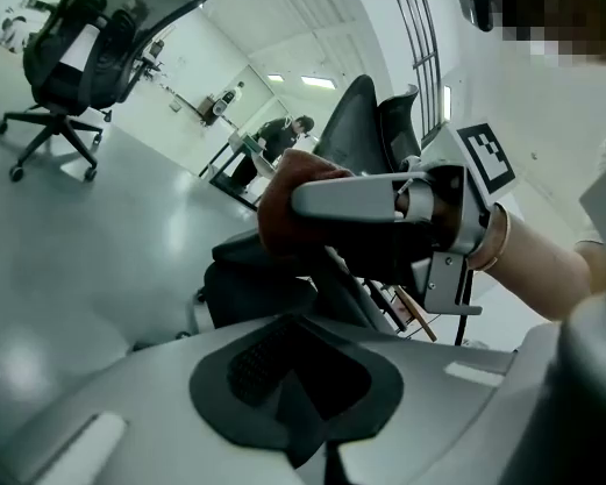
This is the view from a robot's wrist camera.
Prompt: If I'm looking through this camera, how far away is the cloth @ x=282, y=208?
Response: 0.14 meters

Prompt: Which lies at a shorter distance from the camera: pixel x=441, y=328 or pixel x=209, y=211?
Response: pixel x=209, y=211

Prompt: i need the depth for pixel x=206, y=182
Response: 1.59 meters

Prompt: How do pixel x=418, y=318 and pixel x=315, y=112 compare, which is closer to the camera?
Response: pixel x=418, y=318

Prompt: What's the depth to pixel x=250, y=212?
Response: 2.04 meters

Prompt: How much distance separates the camera from pixel x=216, y=183?
Response: 1.66 meters

